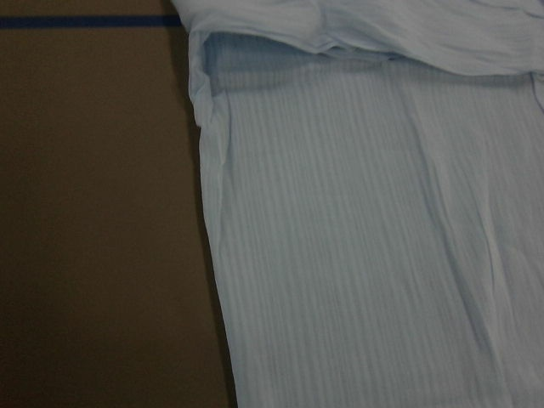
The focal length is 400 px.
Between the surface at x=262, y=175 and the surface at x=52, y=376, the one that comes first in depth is the surface at x=52, y=376.
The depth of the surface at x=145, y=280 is 230 millimetres.
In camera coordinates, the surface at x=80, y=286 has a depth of 225 millimetres.
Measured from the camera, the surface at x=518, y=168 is 297 millimetres away.
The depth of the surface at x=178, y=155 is 259 millimetres.
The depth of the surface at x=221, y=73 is 281 millimetres.
